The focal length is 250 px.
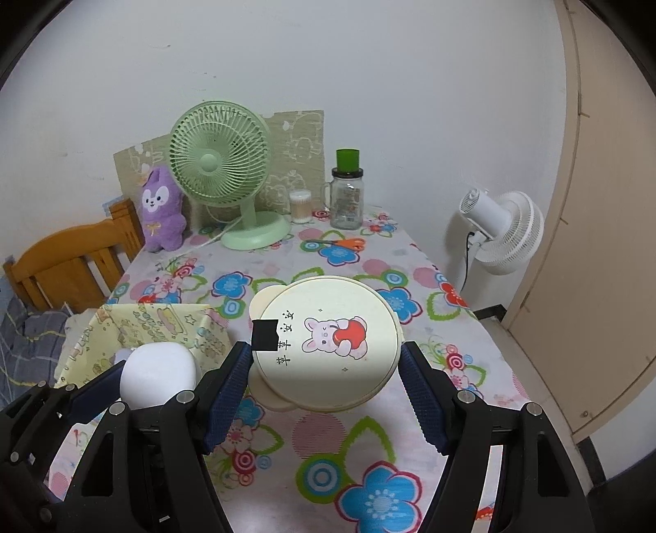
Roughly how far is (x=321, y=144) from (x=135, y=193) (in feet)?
1.780

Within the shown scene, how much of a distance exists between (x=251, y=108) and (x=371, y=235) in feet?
1.427

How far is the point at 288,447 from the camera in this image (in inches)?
8.71

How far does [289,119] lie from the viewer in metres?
0.533

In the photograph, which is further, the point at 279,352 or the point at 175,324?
the point at 175,324

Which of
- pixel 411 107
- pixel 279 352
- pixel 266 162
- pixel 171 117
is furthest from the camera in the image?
pixel 411 107

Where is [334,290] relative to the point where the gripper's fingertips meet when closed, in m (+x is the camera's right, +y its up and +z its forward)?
(0.004, 0.031, 0.005)

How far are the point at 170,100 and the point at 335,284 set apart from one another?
664mm

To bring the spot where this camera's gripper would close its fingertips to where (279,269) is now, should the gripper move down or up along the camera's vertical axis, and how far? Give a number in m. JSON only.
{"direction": "up", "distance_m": 0.058}

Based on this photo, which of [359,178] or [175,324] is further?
[359,178]

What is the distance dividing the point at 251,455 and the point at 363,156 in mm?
693

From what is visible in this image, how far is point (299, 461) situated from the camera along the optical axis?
8.24 inches

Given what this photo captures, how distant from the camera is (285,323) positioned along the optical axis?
0.404 ft

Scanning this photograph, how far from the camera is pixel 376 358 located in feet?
0.363

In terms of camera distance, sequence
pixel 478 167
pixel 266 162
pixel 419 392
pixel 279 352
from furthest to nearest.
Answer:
pixel 478 167, pixel 266 162, pixel 279 352, pixel 419 392

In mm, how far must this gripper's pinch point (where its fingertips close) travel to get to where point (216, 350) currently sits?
177

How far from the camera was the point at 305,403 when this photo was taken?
99 mm

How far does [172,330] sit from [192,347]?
0.090 meters

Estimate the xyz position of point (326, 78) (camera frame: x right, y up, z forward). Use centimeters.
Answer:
(0.2, 50.0, 47.8)

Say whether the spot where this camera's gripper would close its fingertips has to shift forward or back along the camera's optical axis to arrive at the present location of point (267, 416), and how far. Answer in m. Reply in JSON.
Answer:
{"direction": "forward", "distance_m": 0.121}

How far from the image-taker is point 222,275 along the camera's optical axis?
0.459m

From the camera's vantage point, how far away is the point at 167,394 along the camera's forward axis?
0.326 feet

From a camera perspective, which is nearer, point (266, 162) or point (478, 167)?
point (266, 162)

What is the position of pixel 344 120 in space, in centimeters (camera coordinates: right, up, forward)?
(4.9, 41.5, 55.7)

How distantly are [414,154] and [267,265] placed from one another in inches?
20.83

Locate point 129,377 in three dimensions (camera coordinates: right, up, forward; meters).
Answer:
(-0.108, -0.053, 0.100)

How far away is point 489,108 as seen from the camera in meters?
0.551
